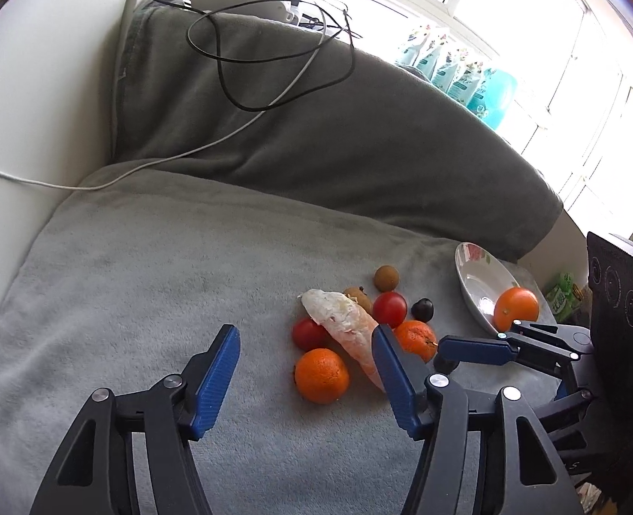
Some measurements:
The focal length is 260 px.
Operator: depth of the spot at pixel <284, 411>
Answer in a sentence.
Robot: The distance between the lens and the spot at pixel <284, 411> is 14.5 centimetres.
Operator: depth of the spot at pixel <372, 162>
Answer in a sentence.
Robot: The distance between the lens and the spot at pixel <372, 162> is 32.0 centimetres.
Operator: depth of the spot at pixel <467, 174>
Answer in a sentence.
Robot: The distance between the lens and the spot at pixel <467, 174> is 34.0 centimetres.
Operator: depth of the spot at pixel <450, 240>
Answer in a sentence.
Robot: The distance between the lens and the spot at pixel <450, 240> is 38.9 centimetres.
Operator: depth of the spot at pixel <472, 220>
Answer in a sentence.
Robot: The distance between the lens and the spot at pixel <472, 220> is 40.6 centimetres.
